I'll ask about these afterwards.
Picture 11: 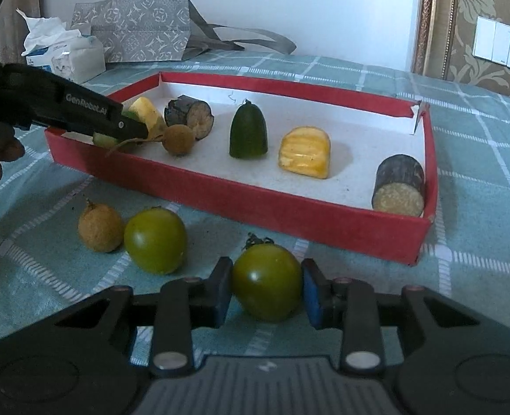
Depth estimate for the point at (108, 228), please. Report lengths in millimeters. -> 177
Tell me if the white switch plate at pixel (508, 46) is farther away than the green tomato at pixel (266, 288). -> Yes
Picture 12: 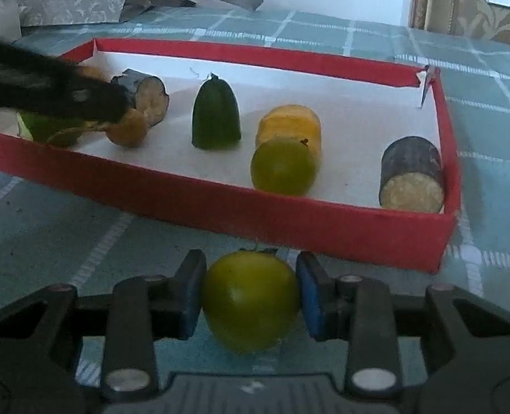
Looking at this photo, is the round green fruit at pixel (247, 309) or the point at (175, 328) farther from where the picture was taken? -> round green fruit at pixel (247, 309)
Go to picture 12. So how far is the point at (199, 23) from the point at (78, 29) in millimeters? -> 179
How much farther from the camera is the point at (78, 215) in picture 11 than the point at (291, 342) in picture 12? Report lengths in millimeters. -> 54
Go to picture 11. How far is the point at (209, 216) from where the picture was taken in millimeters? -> 214
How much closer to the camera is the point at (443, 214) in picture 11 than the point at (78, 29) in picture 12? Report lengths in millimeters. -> 310
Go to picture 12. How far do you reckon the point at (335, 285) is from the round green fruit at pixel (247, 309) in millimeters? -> 28
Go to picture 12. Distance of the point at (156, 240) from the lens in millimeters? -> 205
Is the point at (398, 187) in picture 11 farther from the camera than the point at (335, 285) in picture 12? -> Yes
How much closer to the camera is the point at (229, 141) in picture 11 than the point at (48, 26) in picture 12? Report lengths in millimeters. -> 278
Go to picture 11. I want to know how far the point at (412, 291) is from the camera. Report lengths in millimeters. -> 84
